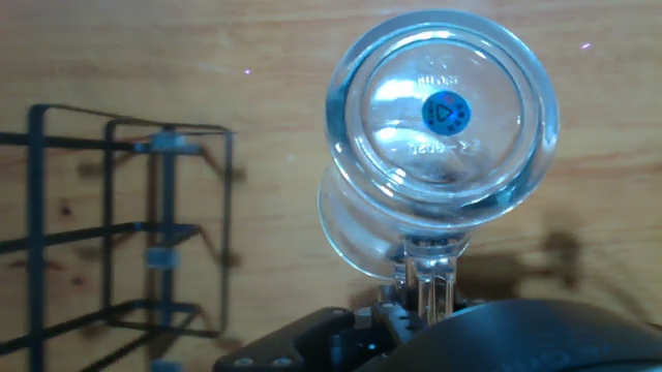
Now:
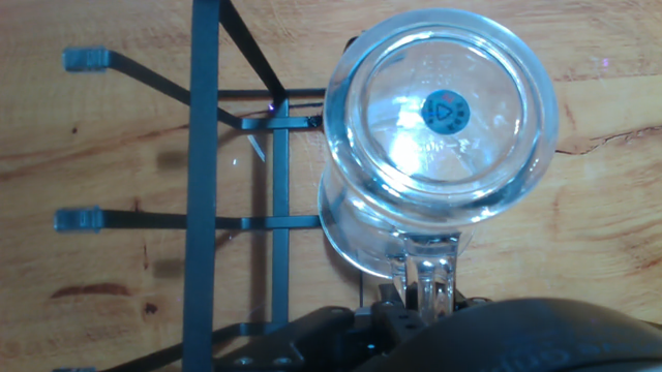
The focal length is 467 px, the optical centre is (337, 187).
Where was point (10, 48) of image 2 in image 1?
out of view
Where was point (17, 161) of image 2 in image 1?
out of view
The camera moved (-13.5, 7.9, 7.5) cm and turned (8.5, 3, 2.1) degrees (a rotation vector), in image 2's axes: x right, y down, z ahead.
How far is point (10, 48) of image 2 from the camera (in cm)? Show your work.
In image 1: out of view, so can't triangulate
Depth by eye ~ 39.2 cm
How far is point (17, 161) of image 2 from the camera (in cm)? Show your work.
In image 1: out of view, so can't triangulate
Depth by eye ~ 38.0 cm
